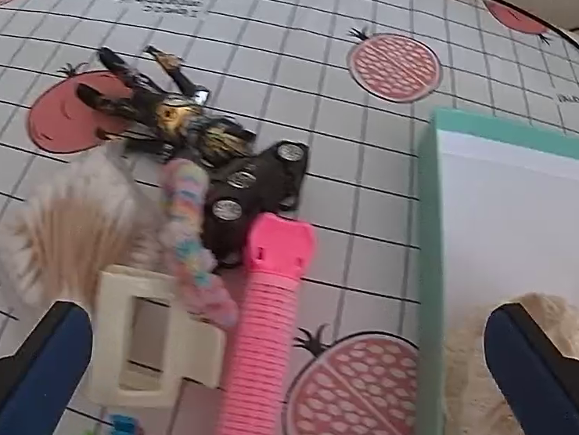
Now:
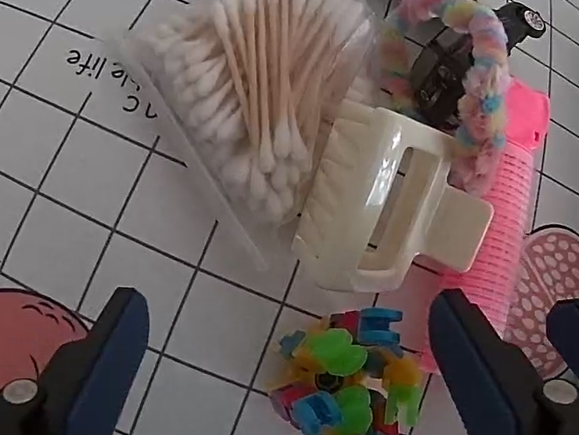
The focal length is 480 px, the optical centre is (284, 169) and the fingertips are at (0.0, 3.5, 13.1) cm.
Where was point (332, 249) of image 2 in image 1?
[95, 377]
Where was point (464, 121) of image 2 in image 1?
[171, 267]
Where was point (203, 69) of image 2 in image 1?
[20, 256]
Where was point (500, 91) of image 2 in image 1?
[189, 239]
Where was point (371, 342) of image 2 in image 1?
out of view
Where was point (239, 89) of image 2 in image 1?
[43, 269]
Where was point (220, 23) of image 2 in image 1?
[29, 223]
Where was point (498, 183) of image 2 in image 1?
[252, 309]
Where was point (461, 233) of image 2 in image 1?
[206, 358]
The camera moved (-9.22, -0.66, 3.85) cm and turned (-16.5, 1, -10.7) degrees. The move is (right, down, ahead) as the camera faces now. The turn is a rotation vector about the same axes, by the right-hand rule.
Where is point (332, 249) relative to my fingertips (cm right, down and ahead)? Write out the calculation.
Match in image 1: (95, 377)
Lens distortion: too large to triangulate
Estimated depth ≈ 12.7 cm
Right of the camera = (x − centre x) × depth / focal length = (332 − 284) × 12.7 / 480 = 1.3 cm
Down from the camera = (y − centre y) × depth / focal length = (249 − 169) × 12.7 / 480 = 2.1 cm
Offset = (right, down, depth) − fingertips = (1.3, 2.1, 12.7) − (0.0, 3.5, 13.1) = (1.3, -1.4, -0.4) cm
Would closing now pinch that exact spot? maybe
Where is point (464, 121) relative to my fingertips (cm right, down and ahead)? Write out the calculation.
Match in image 1: (171, 267)
Lens distortion: small
Corrected for the turn = (171, 267) rotated by (16.5, -1, 10.7) degrees = (160, 105)
Shift in x = 160 − 464 = -304 px
Pixels from centre = 160 − 284 = -124 px
Depth = (focal length × move right − pixels from centre × move ahead) / shift = (480 × (-9.22) − (-124) × 3.85) / (-304) = (-4425.6 − (-477.4)) / (-304) = -3948.2 / (-304) = 13.0 cm
Right of the camera ≈ 5.1 cm
Down from the camera ≈ -1.4 cm
Offset = (right, down, depth) − fingertips = (5.1, -1.4, 13.0) − (0.0, 3.5, 13.1) = (5.1, -4.9, -0.1) cm
Would closing now pinch that exact spot? no
